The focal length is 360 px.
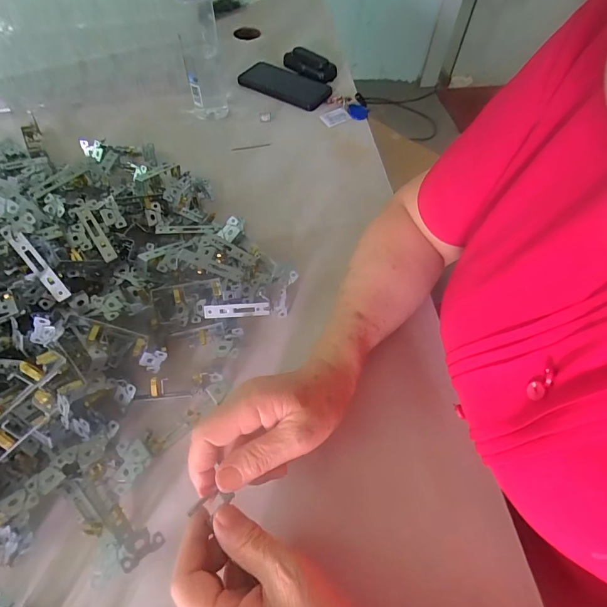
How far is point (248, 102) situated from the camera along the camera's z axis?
646mm

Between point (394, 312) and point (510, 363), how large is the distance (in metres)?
0.13

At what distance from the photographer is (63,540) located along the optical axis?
299mm

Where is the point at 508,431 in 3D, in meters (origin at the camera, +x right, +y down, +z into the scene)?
(0.134, 0.084, 0.238)

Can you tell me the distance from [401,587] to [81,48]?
2.598 feet

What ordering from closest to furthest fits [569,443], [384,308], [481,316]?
1. [569,443]
2. [481,316]
3. [384,308]

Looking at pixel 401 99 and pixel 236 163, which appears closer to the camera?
pixel 236 163

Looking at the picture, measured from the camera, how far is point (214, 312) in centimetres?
38.0

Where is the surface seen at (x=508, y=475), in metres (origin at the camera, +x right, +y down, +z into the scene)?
(0.134, 0.112, 0.238)

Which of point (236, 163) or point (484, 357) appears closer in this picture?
point (484, 357)

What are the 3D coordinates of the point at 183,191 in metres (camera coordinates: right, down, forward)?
(-0.151, -0.141, 0.459)

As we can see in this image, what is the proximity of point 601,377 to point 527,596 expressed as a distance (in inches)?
8.07

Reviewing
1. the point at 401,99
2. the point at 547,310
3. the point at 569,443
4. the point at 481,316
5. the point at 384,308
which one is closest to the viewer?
the point at 569,443

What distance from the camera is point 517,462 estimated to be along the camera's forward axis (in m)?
0.23

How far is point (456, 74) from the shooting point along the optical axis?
7.203ft

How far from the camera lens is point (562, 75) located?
0.22 metres

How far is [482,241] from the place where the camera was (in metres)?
0.27

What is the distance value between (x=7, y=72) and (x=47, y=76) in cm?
5.3

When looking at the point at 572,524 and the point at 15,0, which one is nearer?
the point at 572,524

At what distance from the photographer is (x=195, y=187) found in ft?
1.52

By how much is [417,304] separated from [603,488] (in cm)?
22.4

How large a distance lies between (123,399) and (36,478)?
86mm

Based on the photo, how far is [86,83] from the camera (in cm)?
59.9
